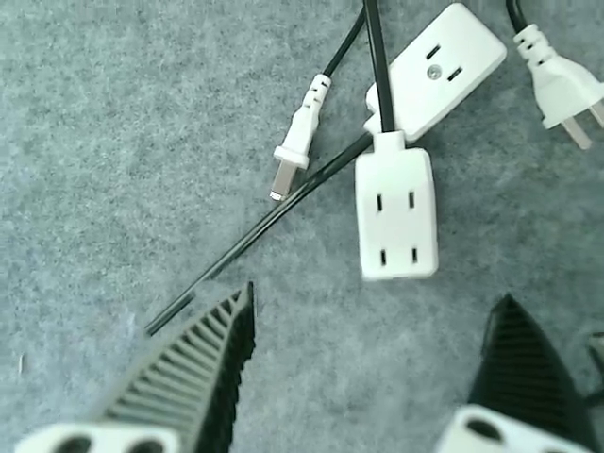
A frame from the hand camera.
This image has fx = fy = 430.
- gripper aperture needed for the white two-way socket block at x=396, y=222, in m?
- A gripper closing on the white two-way socket block at x=396, y=222 needs an opening of about 0.030m.
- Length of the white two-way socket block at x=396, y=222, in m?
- The estimate for the length of the white two-way socket block at x=396, y=222 is 0.056m.
